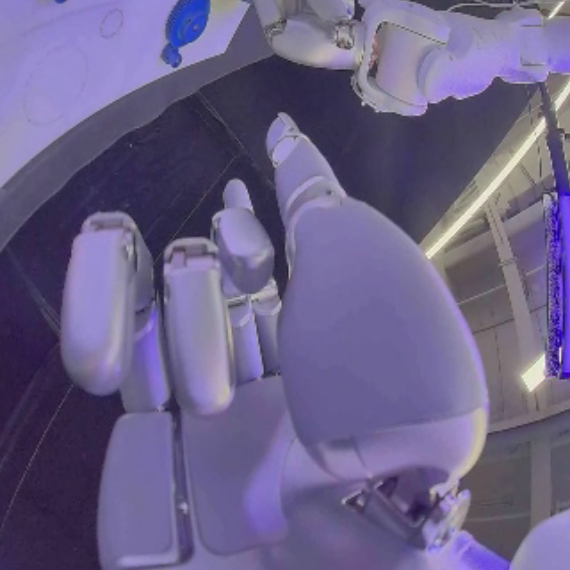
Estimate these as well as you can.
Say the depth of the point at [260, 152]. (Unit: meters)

~0.912 m

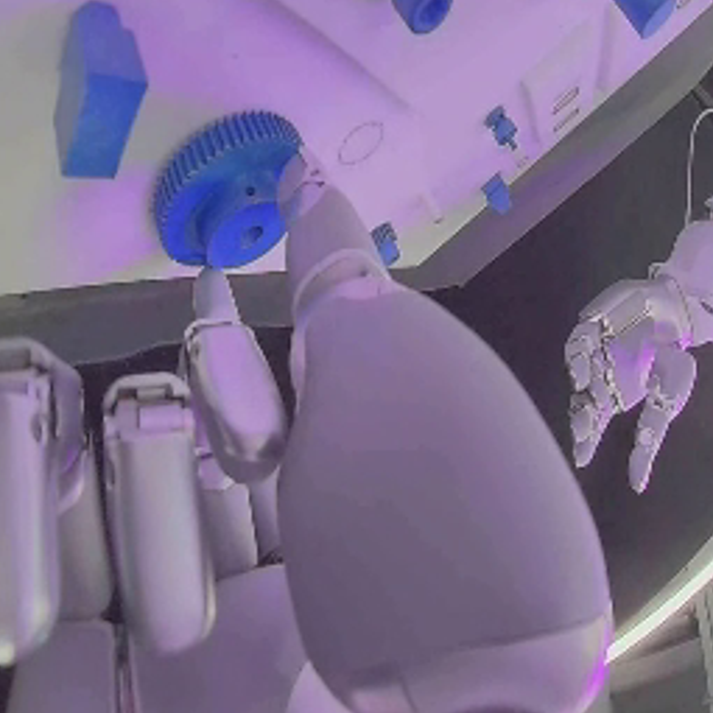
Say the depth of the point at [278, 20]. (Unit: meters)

~0.085 m

